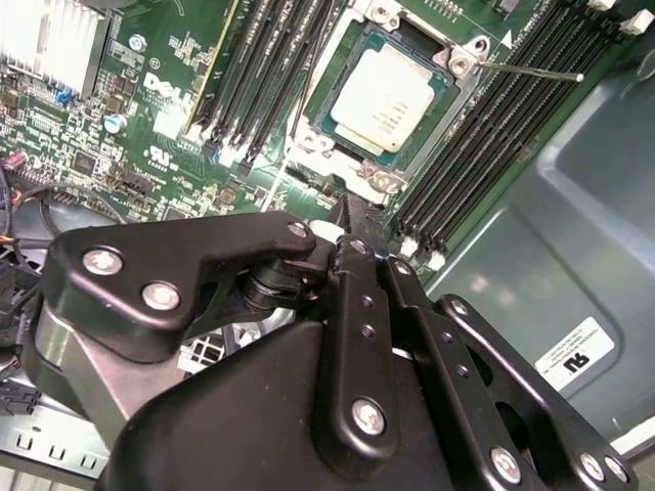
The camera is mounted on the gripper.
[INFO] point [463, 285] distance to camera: 238 mm
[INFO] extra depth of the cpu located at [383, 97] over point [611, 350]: 64 mm
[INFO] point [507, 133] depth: 217 mm
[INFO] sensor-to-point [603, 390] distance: 136 mm
